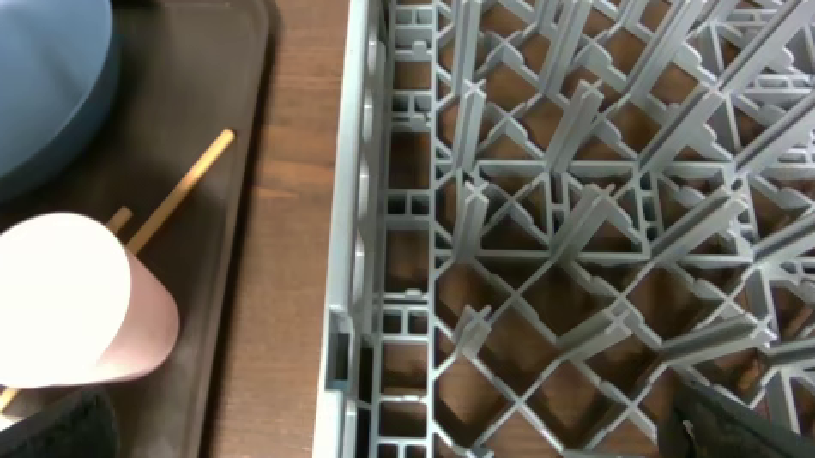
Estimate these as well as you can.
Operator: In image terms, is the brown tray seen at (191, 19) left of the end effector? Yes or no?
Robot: yes
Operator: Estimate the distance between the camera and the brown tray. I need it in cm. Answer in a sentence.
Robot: Looking through the camera, the brown tray is about 39cm away.
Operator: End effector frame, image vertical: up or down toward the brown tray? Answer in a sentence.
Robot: To face the brown tray head-on, the arm should shift in its camera frame up.
